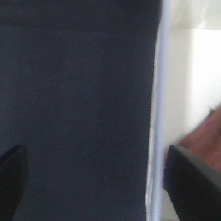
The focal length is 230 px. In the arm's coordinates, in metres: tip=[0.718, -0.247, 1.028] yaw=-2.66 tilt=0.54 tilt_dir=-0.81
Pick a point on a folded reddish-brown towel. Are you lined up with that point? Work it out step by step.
Folded reddish-brown towel: pixel (216, 138)
Where the gripper would land: (119, 144)
Error right in the image: about 0.155 m
Error up in the image: about 0.011 m
Image right, in the arm's axes = (cos(yaw), sin(yaw)) = (cos(-2.66), sin(-2.66)) = (-0.886, -0.463)
Image up, in the arm's axes = (-sin(yaw), cos(yaw)) = (0.463, -0.886)
Move = error right * image right + error up * image up = 0.155 * (-0.886, -0.463) + 0.011 * (0.463, -0.886) = (-0.132, -0.082) m
Goal = tip + move = (0.718, -0.247) + (-0.132, -0.082) = (0.586, -0.329) m
Length of the move = sqrt((-0.132)^2 + (-0.082)^2) = 0.155 m
Lined up (within 0.02 m)? 0.155 >= 0.02, so no
